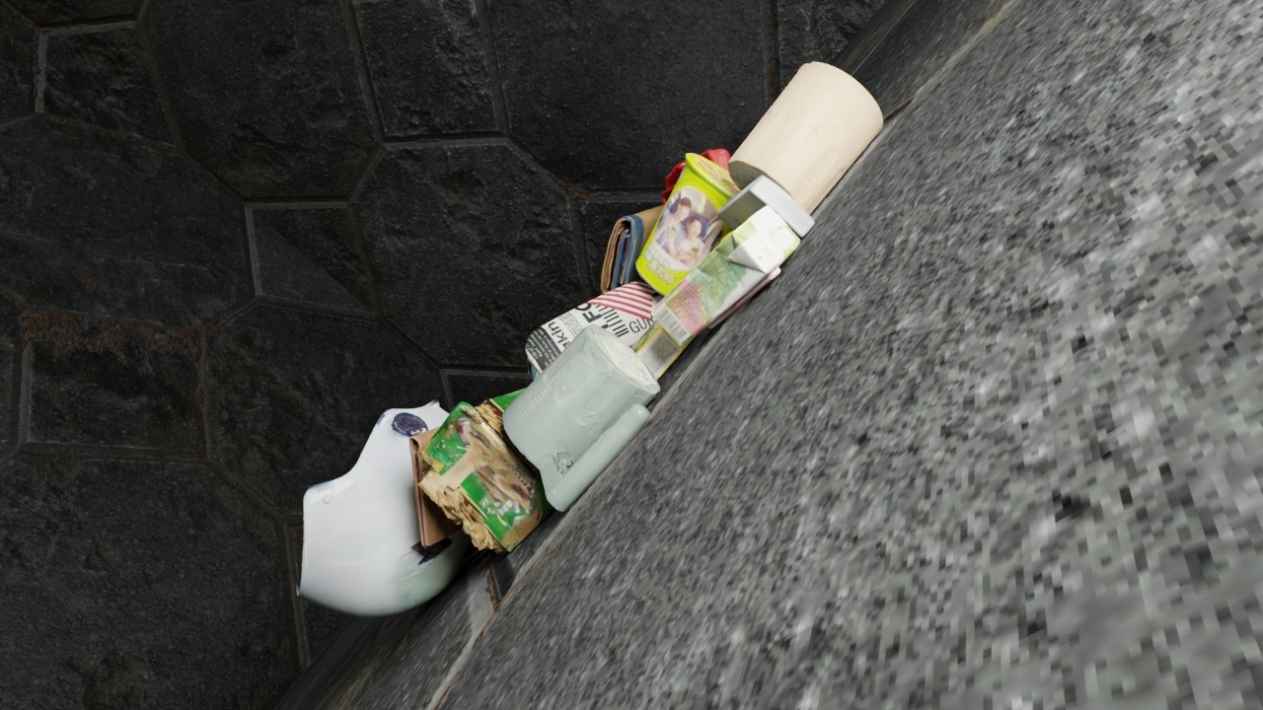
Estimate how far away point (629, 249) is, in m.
0.94
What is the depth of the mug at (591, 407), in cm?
71.1
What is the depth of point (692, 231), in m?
0.83
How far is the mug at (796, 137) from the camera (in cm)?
76.0
